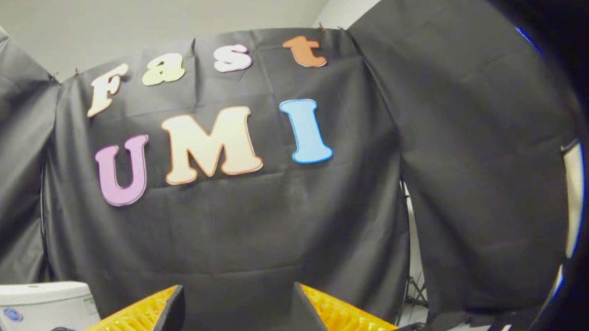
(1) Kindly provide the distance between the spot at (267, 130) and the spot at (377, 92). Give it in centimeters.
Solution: ~56.3 cm
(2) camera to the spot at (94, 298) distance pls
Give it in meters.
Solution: Around 0.550 m.
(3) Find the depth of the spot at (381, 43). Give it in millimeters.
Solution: I'd estimate 931 mm.
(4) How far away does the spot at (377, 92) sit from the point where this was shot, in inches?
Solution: Its depth is about 40.0 in.
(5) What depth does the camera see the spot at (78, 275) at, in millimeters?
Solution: 565 mm.
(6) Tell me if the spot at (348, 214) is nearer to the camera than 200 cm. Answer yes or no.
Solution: Yes.
